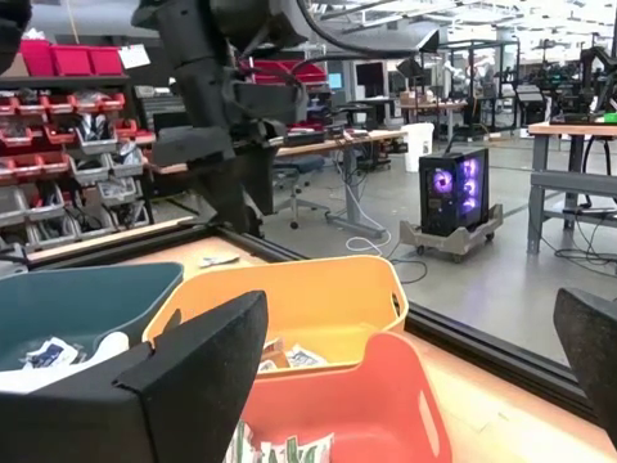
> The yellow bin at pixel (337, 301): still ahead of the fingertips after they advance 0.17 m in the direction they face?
yep
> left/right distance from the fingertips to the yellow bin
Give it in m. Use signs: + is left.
0.044
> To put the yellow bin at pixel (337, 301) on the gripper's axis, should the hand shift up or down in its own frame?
down
